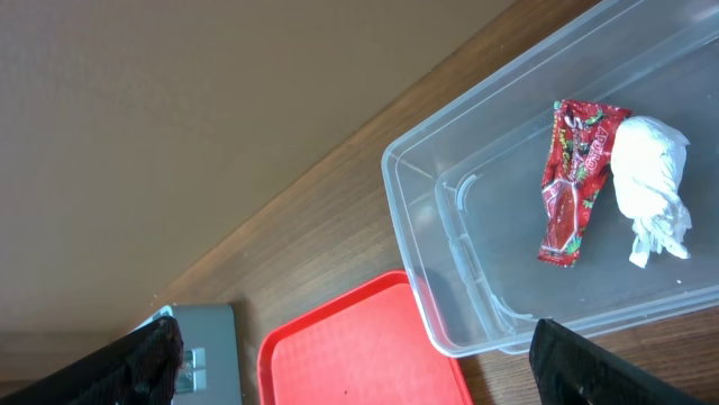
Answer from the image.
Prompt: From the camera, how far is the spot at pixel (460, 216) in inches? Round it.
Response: Approximately 15 inches.

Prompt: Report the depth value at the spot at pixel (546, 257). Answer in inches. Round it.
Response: Approximately 12 inches.

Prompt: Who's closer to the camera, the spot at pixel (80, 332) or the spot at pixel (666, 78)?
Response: The spot at pixel (666, 78).

